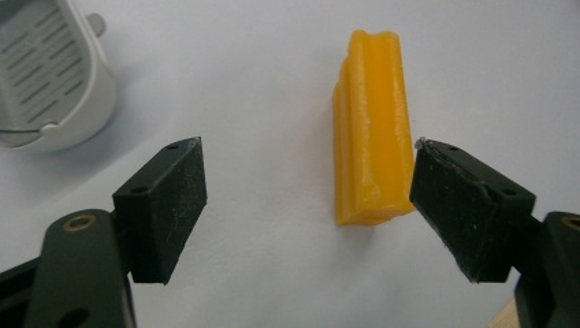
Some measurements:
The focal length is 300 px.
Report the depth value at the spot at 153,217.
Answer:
7.3 centimetres or so.
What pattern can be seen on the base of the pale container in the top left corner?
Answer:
Rows of parallel slots
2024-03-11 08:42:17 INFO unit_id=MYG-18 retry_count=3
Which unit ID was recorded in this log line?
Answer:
The unit ID recorded is MYG-18.
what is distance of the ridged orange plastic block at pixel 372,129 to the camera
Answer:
15.5 centimetres, roughly.
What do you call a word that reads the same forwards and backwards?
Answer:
A palindrome
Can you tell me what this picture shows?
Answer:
A yellow-orange ridged block stands on a pale surface between the dark jaws of a gripper, with part of a light grey container in the corner.
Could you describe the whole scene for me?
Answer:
Two black gripper jaws reach in from the lower left and right over a plain, whitish surface. A yellow-orange piece with grooved sides is between them, nearer the right jaw. Part of a light grey container shows at the top left, and a bit of something tan peeks in at the bottom right.
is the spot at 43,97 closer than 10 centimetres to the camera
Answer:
No
